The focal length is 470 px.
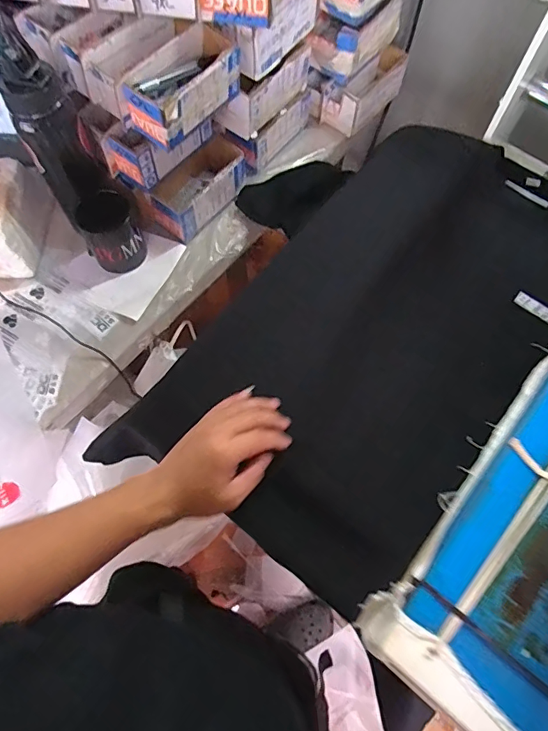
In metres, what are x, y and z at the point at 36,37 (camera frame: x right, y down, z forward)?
(-0.311, -0.429, 0.613)

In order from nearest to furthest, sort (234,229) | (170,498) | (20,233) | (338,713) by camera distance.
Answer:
(170,498) < (20,233) < (234,229) < (338,713)

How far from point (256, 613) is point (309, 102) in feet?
3.803

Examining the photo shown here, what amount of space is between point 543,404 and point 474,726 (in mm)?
252

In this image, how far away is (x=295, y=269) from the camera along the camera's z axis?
0.589 metres

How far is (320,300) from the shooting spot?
0.602 meters

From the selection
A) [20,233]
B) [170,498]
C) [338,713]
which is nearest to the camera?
[170,498]

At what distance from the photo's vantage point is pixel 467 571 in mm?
355

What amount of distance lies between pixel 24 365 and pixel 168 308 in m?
0.219

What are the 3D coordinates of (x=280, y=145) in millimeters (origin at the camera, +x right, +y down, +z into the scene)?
(12, -388, 827)

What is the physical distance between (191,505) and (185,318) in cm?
42.9

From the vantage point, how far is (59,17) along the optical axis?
645 millimetres

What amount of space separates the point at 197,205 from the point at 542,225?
19.34 inches

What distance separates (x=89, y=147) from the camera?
643 mm

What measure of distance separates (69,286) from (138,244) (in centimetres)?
12.8

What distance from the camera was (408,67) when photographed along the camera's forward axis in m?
0.863

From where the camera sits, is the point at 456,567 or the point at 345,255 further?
the point at 345,255

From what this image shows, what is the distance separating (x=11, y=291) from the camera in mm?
725

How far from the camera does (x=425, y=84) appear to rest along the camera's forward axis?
0.885 m

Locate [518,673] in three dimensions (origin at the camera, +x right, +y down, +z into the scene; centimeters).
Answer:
(17.4, 21.9, 33.5)

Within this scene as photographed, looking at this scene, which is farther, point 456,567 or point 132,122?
point 132,122

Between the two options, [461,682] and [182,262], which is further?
[182,262]

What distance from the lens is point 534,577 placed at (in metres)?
0.354
